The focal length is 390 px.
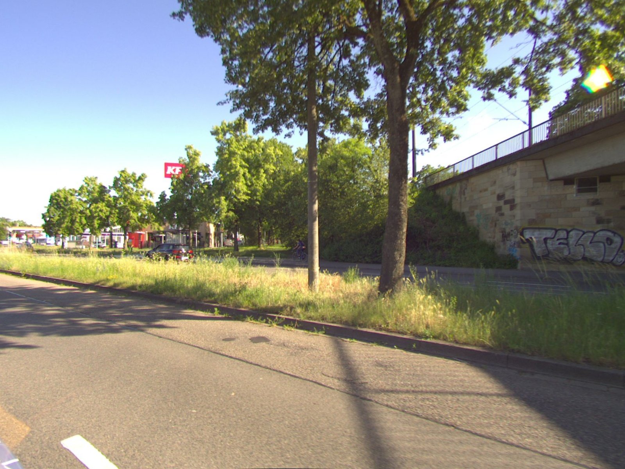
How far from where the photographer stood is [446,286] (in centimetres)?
809

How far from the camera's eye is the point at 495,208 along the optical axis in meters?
23.4

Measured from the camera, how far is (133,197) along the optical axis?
50.6 m

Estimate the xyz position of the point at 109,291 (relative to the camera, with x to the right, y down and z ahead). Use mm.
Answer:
(-5673, 1554, 10569)

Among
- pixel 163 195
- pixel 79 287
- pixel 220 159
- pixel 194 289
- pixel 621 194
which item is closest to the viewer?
pixel 194 289

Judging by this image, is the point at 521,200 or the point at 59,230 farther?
the point at 59,230

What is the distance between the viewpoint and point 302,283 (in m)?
10.1

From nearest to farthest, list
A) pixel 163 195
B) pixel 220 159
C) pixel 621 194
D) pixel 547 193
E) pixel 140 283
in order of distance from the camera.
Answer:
1. pixel 140 283
2. pixel 621 194
3. pixel 547 193
4. pixel 220 159
5. pixel 163 195

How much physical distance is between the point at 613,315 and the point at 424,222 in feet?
71.5

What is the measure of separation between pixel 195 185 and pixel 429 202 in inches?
1053

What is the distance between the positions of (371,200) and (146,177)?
3929 cm

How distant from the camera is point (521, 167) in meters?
21.1

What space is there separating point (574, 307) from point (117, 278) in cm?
1179

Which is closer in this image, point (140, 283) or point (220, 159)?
point (140, 283)

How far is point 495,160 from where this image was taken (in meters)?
23.0

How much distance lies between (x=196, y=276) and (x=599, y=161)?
676 inches

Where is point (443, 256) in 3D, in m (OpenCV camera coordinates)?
(8.03, 1.35, 24.61)

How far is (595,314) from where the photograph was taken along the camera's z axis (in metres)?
5.97

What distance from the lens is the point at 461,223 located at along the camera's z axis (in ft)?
89.1

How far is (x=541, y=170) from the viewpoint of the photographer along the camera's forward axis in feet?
67.5

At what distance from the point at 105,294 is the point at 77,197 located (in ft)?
191

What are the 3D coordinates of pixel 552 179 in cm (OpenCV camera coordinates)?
(1198, -267, 2035)

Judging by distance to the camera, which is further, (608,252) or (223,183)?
(223,183)
